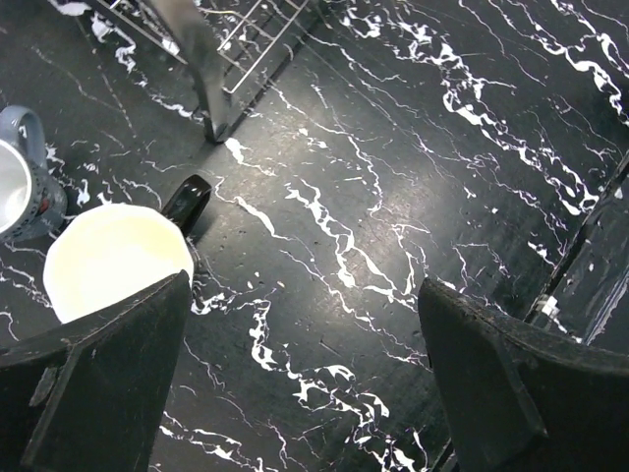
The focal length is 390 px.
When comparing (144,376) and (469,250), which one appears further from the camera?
(469,250)

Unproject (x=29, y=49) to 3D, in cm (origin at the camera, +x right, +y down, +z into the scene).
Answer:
(-23.9, -16.3, 32.9)

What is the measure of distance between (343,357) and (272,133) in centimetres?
22.3

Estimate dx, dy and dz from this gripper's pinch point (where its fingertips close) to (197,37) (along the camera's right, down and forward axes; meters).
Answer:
(-0.058, -0.127, 0.057)

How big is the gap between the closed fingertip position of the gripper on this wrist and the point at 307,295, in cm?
21.7

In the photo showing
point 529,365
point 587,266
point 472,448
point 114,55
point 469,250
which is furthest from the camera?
point 587,266

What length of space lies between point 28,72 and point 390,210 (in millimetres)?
348

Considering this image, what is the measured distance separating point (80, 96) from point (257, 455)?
356 millimetres

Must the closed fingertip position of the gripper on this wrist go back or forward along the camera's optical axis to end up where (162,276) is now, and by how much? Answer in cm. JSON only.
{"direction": "forward", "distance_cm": 8.3}

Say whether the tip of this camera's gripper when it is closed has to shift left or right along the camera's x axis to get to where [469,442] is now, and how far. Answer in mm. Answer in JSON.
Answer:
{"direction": "right", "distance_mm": 45}

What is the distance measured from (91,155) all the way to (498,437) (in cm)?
35.8

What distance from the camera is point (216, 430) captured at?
1.118ft

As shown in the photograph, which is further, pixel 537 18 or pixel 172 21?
pixel 537 18

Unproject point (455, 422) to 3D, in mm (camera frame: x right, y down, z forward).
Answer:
(43, 54, 111)

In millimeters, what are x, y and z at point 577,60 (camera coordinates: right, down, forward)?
(312, -205, 439)

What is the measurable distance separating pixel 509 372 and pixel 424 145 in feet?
1.138

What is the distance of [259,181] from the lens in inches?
14.20

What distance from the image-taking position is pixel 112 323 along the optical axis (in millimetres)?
95

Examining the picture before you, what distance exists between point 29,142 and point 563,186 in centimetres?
51.5

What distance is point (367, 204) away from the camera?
1.246 ft

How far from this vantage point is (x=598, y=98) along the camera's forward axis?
44.2 centimetres

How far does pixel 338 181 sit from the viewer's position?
0.375m

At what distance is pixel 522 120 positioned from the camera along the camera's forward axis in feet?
1.378

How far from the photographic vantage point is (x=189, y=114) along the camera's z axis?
1.154ft

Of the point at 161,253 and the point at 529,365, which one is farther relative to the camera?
the point at 161,253

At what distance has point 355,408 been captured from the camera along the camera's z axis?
1.202ft

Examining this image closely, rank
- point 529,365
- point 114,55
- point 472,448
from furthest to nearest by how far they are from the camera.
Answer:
point 114,55 > point 472,448 > point 529,365
